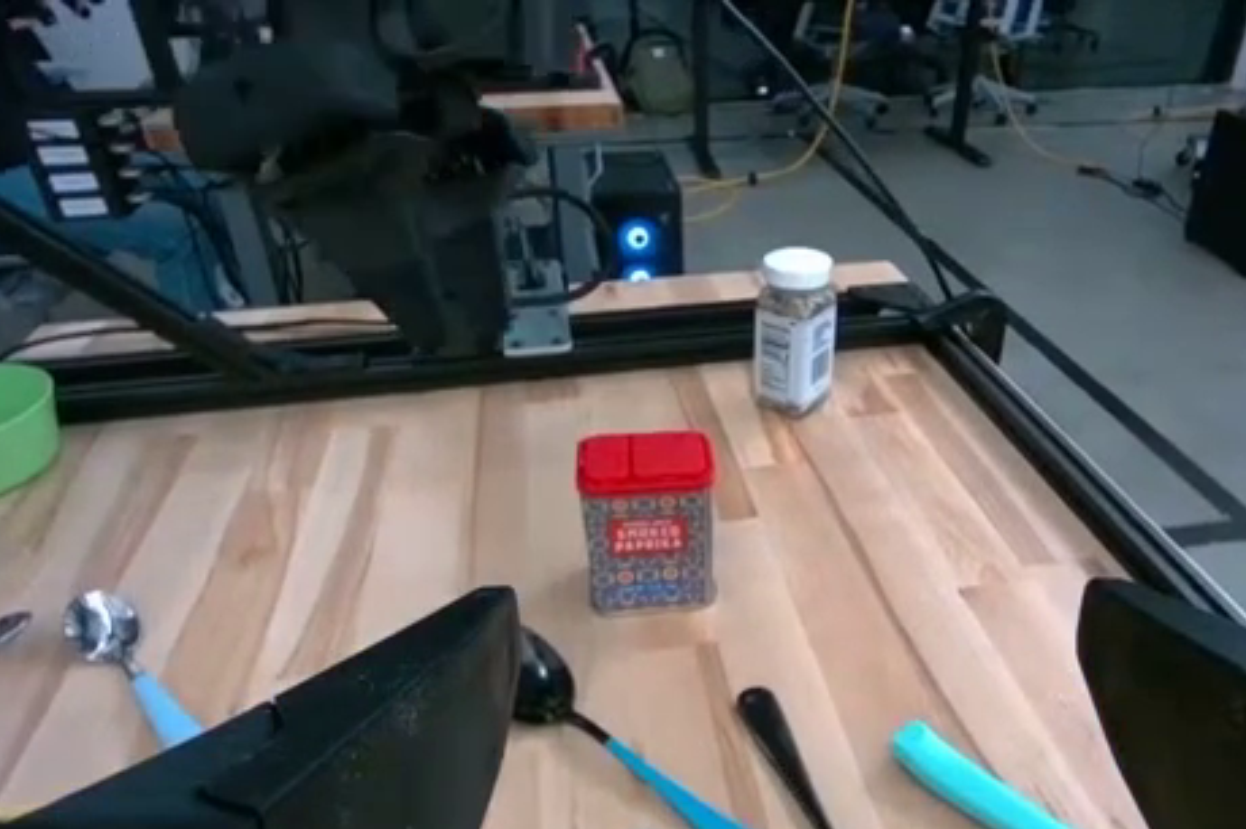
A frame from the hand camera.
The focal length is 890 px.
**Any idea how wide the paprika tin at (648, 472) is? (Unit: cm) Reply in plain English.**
Probably around 5.9 centimetres.

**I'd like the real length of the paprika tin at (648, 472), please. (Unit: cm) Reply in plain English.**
It's 8.8 centimetres long.

